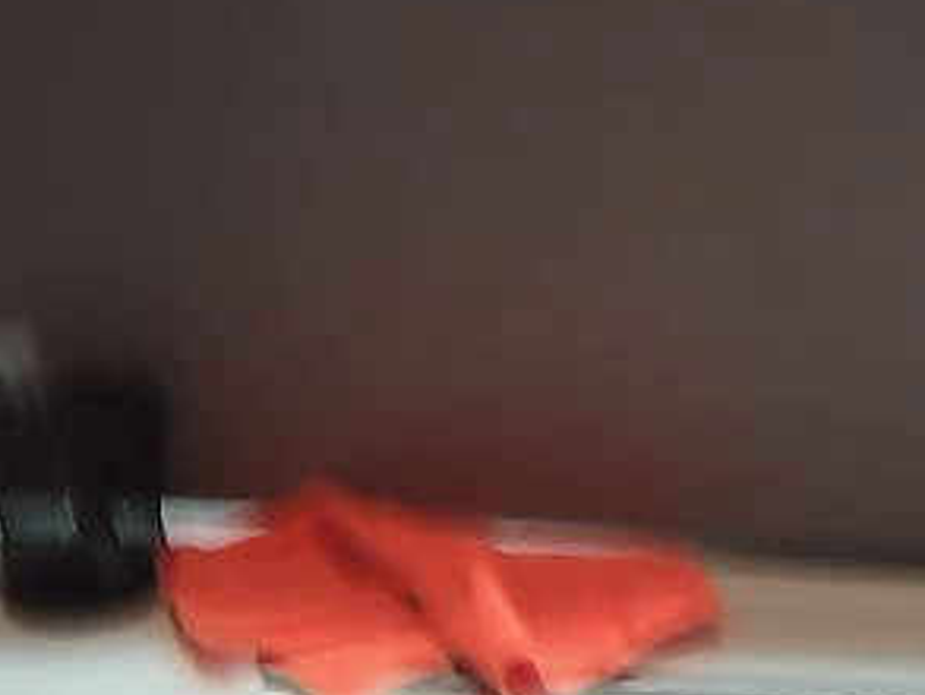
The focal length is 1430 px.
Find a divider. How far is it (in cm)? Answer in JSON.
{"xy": [853, 241], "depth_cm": 75.2}
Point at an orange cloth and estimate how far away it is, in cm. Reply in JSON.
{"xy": [440, 592], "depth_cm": 73.2}
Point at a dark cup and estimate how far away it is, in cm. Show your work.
Position in the image: (74, 491)
Opposite edges: (72, 374), (72, 608)
Size in the image = 608 − 374 = 234 px
True size ≈ 12.5 cm
Depth = focal length × true size ÷ size in the image = 1430 × 12.5 ÷ 234 = 76.4 cm
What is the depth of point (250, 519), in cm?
81.7
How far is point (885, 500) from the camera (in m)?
0.812
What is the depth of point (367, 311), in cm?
77.0
